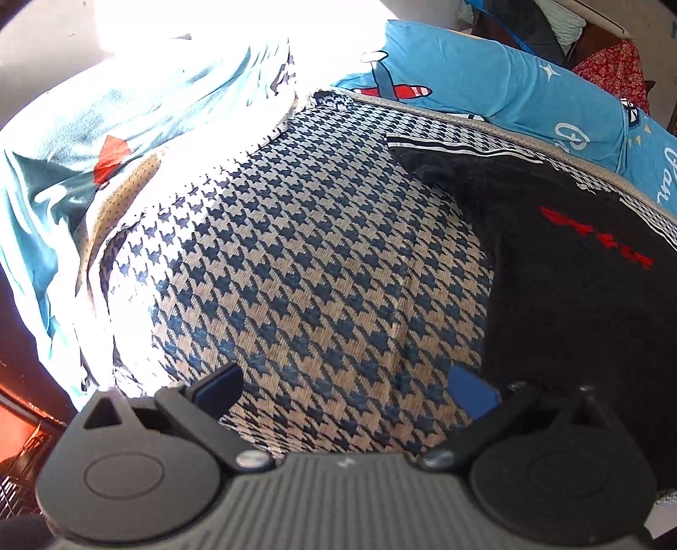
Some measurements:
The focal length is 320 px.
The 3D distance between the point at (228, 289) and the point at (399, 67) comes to 0.511 meters.
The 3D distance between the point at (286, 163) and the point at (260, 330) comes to 0.208 meters.
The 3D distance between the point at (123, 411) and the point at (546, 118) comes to 0.671 meters.
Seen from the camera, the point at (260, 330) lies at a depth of 0.211 meters.
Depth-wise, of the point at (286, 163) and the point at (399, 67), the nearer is the point at (286, 163).
